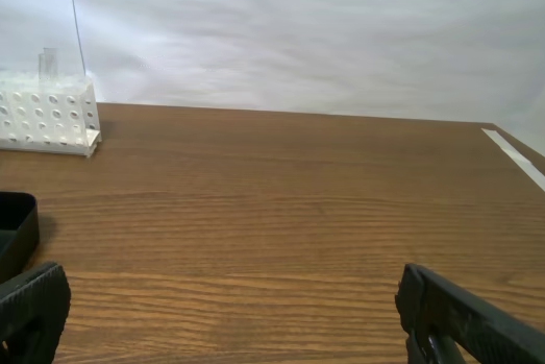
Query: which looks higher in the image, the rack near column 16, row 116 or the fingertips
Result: The rack near column 16, row 116.
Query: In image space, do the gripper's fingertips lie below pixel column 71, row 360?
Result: Nope.
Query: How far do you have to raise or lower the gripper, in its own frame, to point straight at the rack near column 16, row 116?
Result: 5.8 centimeters down.
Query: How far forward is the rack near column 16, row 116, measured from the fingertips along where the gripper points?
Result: Approx. 33.4 centimeters.
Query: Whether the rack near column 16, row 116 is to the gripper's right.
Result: Nope
